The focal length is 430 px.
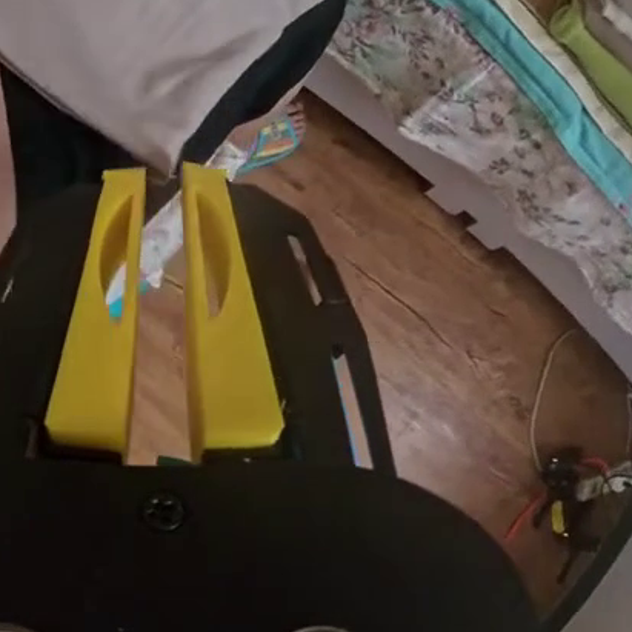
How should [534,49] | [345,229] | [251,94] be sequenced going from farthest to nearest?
[345,229], [534,49], [251,94]

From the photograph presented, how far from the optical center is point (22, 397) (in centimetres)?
5.9

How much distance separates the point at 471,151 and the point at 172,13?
65.7cm

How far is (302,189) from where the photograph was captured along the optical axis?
1.098 m

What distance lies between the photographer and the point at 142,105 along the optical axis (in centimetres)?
25.2

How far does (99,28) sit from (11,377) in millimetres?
292

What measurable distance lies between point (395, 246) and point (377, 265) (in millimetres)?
73

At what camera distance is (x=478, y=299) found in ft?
4.066

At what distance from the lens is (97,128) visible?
0.769 ft

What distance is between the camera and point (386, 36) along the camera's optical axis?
2.088 feet

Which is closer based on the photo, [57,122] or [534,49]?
[57,122]

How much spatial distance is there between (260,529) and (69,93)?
281 millimetres

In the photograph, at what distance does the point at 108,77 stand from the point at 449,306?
3.646 feet

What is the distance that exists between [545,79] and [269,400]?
2.194ft

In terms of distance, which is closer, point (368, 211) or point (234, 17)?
point (234, 17)

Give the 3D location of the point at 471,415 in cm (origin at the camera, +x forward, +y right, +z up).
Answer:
(124.3, 44.6, -29.5)

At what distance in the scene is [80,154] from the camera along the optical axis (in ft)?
0.799

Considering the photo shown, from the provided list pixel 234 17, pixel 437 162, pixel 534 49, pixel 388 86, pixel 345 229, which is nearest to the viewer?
pixel 234 17

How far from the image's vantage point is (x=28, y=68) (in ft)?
0.661

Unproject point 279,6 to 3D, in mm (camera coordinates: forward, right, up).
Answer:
(323, -17, 273)

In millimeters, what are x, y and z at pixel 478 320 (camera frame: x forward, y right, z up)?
(1242, 463, -33)

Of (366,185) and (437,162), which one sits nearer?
(437,162)

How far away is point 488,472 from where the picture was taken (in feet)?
4.165
